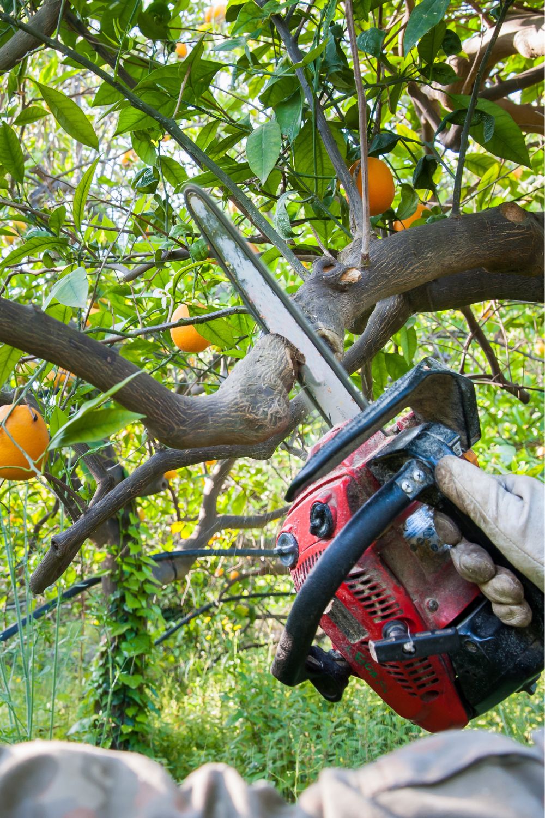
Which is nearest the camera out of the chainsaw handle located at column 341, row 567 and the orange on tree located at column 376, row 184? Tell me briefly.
the chainsaw handle
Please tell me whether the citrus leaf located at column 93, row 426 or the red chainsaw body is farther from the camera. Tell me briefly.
The red chainsaw body is deeper.
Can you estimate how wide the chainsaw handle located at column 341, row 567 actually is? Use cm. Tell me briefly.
Around 2.8 cm, I'd say.
